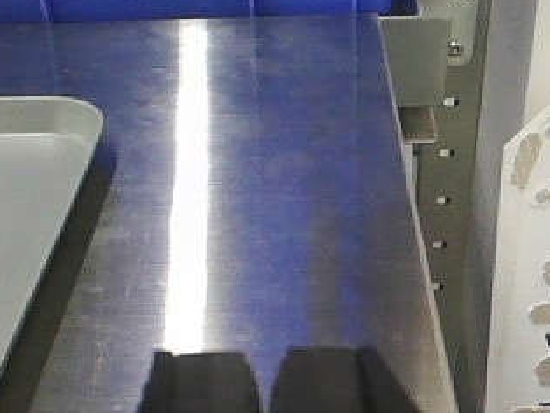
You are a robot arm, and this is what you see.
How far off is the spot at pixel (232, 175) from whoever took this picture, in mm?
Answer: Roughly 392 mm
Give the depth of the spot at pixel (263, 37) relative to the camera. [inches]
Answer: Roughly 20.3 in
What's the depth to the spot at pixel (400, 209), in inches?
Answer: Roughly 14.3 in
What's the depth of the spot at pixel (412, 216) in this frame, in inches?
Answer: Roughly 14.1 in
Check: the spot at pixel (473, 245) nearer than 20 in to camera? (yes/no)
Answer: No
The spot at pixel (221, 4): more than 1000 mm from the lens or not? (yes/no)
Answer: No
